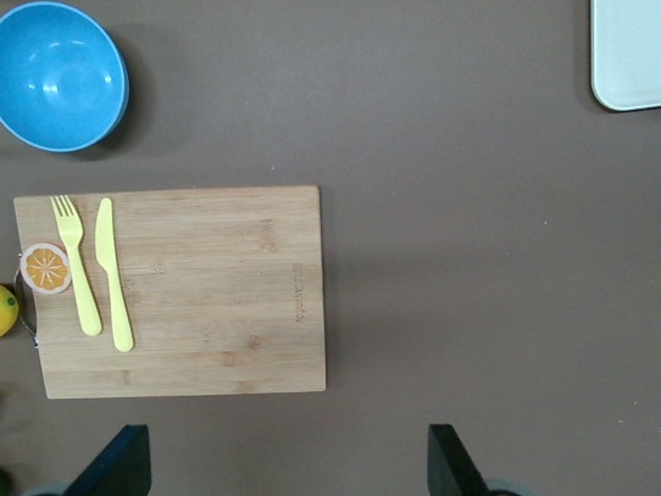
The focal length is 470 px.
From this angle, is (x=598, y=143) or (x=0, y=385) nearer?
(x=598, y=143)

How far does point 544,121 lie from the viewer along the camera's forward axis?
20.26 inches

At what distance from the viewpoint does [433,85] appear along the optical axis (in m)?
0.51

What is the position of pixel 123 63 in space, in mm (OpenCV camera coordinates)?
(-197, -175, 445)

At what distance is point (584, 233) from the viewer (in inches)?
21.16

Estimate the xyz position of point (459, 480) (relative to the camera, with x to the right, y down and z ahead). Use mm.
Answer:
(31, 57, 115)

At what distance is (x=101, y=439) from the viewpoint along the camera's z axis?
0.57 m

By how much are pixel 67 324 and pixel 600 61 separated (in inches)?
25.61

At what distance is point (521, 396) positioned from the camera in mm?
572

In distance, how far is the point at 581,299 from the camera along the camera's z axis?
0.55m

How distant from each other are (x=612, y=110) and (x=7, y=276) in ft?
2.29

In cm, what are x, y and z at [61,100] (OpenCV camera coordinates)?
(-28.0, -15.4, 48.5)

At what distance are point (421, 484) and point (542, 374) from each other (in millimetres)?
204

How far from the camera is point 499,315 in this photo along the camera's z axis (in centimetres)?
55.3

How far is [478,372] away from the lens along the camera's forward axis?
0.56 m

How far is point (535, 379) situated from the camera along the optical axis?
569 mm

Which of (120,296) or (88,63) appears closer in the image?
(88,63)

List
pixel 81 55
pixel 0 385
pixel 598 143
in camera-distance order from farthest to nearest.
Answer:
pixel 0 385 → pixel 598 143 → pixel 81 55

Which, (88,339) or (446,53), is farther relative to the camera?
(88,339)

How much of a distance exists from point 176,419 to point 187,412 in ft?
0.06

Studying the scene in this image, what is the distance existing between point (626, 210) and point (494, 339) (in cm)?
20.5

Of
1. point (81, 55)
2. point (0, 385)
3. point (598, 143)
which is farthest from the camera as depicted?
point (0, 385)

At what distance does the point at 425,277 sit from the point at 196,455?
356 mm
